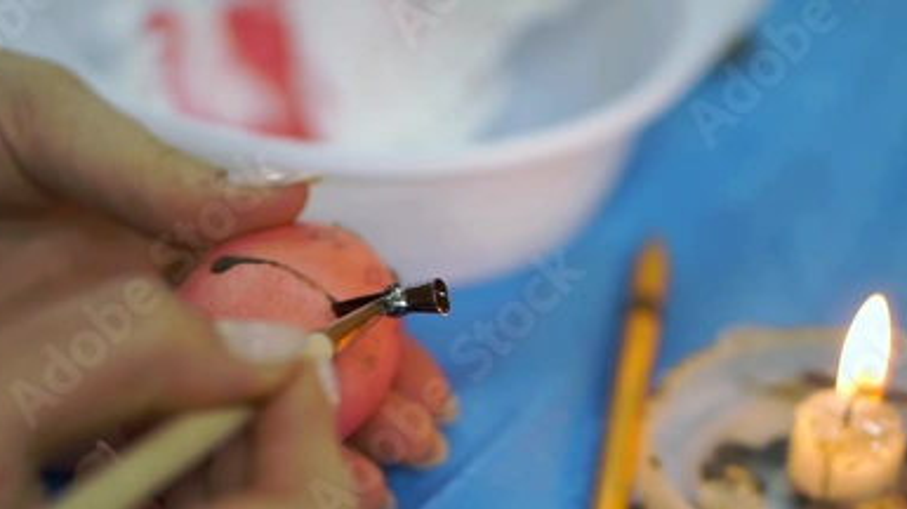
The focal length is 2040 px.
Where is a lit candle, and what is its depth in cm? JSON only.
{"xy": [851, 420], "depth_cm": 44.0}
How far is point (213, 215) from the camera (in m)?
0.433
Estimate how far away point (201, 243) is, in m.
0.442
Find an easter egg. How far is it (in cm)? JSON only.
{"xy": [305, 300], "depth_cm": 41.9}
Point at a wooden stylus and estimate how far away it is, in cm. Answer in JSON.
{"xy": [109, 498], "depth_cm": 33.1}
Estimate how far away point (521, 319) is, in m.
0.528
